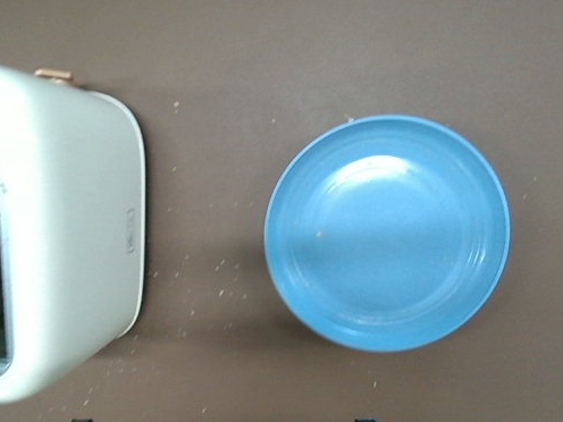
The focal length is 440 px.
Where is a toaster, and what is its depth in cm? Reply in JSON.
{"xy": [16, 194], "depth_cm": 26.1}
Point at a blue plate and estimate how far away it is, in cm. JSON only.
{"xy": [387, 222], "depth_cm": 38.2}
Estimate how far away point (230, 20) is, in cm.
37.4
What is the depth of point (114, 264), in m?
0.357
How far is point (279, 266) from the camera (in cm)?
39.1
